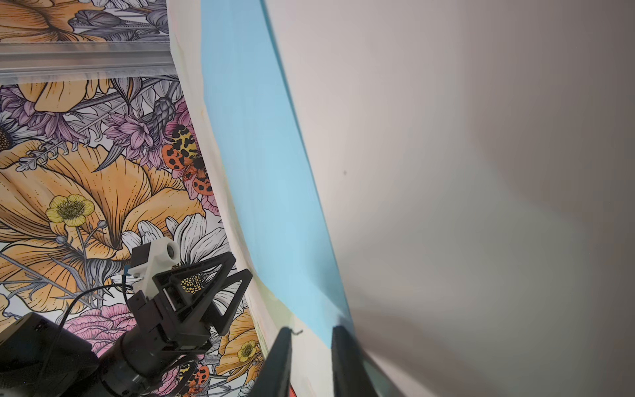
Seen from the camera, the spot at column 125, row 372 lies at a depth of 0.227m.
By my estimate, the spot at column 106, row 236 is 0.469m from the camera.
The camera is separated from the spot at column 200, row 316 by 0.237m.
The spot at column 191, row 355 sits 0.261m from the camera.
Of the spot at column 343, row 373 and the spot at column 137, row 164, nearest the camera position is the spot at column 343, row 373.
